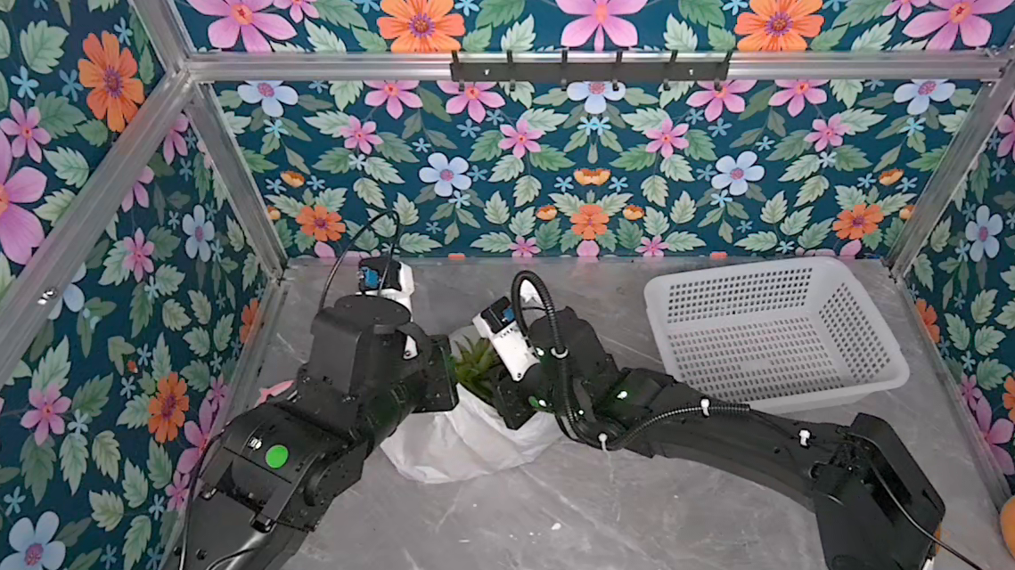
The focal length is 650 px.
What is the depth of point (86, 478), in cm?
78.9
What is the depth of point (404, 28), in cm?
91.9
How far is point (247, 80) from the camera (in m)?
0.979
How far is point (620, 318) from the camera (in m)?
1.159
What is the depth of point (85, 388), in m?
0.794
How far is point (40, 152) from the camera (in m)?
0.719
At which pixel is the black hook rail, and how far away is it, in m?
(675, 69), 0.931 m
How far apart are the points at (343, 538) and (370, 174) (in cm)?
59.2
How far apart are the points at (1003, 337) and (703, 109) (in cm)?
58.1
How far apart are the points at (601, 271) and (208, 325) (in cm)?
68.0
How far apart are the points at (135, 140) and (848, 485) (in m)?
0.905
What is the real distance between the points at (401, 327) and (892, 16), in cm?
84.0
